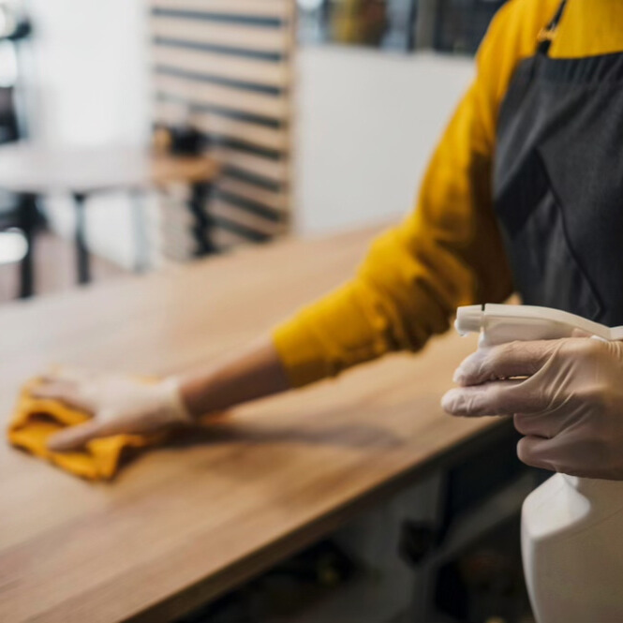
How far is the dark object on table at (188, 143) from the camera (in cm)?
300.6
